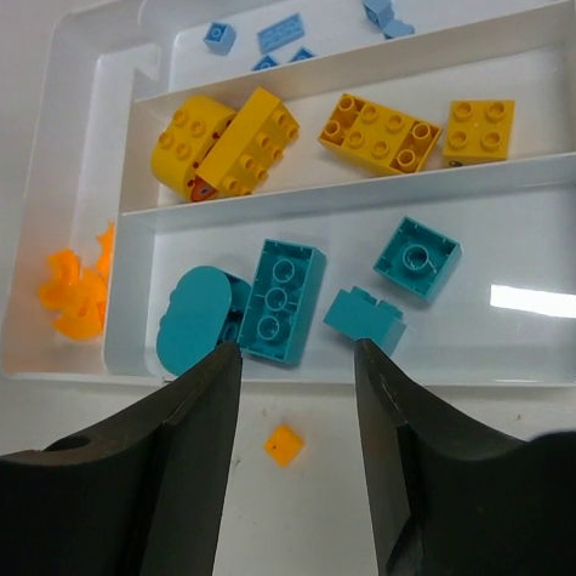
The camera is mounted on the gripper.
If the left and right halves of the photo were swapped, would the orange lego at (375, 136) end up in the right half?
No.
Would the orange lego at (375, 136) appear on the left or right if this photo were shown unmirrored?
Right.
